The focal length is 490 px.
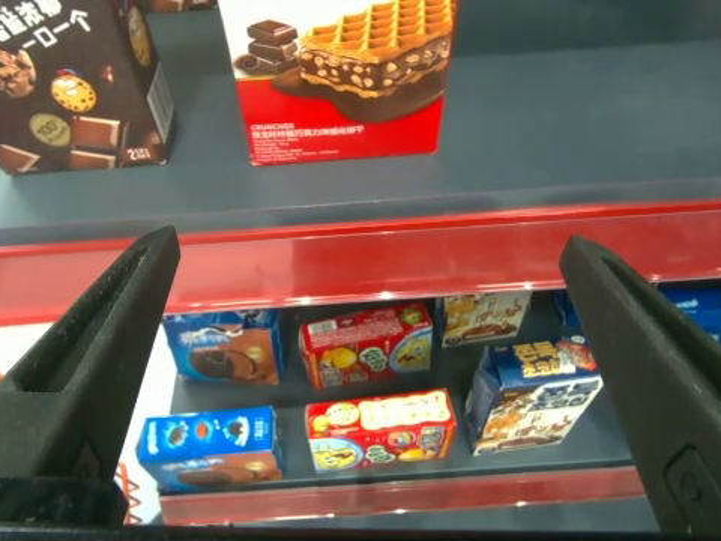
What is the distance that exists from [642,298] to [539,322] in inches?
21.08

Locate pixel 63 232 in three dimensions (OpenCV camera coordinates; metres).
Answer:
(-0.137, -0.018, 0.219)

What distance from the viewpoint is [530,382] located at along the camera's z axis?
44.3cm

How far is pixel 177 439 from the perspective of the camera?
1.515 feet

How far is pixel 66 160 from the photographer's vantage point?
239 millimetres

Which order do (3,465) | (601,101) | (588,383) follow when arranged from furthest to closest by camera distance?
(588,383) → (601,101) → (3,465)

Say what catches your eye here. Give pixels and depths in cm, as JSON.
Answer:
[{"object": "brown cookie box", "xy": [45, 75], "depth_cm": 20.5}, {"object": "wafer box", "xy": [338, 75], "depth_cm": 22.9}]

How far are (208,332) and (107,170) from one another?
0.320 meters

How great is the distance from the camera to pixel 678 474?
0.087m

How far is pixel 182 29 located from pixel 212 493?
1.426 ft

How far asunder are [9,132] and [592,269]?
25.3cm

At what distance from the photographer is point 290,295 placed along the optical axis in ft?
0.771

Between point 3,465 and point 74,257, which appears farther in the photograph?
point 74,257

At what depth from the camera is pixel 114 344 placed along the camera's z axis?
0.291 ft

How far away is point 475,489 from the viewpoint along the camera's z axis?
524mm

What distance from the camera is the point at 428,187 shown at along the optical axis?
0.242 meters

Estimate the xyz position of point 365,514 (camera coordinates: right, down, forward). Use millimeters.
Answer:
(5, 266, 533)

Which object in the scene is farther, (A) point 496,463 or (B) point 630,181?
(A) point 496,463
